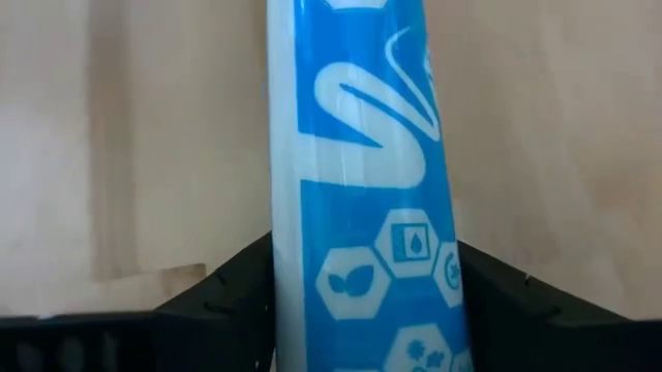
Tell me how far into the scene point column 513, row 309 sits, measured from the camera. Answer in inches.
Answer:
Point column 513, row 309 sits about 2.6 in away.
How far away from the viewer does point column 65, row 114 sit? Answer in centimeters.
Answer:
That's 13.2 cm.
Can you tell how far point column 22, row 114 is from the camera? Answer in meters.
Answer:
That's 0.132 m.
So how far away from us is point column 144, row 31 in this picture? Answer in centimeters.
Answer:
Close to 13.4 cm.
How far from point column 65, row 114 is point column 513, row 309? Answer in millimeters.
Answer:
It's about 166 mm.
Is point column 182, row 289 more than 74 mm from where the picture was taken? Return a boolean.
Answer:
True
